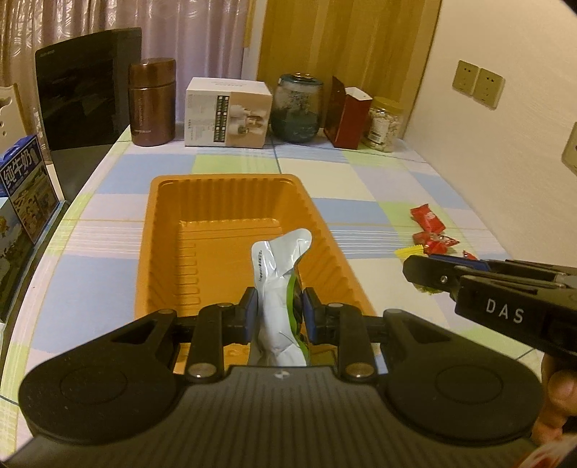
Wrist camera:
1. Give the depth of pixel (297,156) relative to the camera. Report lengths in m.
0.587
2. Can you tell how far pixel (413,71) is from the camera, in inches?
25.5
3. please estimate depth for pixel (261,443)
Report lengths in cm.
3.8
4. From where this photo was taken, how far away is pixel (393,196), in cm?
52.2
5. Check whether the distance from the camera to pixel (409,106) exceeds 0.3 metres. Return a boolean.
true
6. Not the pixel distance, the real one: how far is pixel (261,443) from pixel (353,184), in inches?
21.0
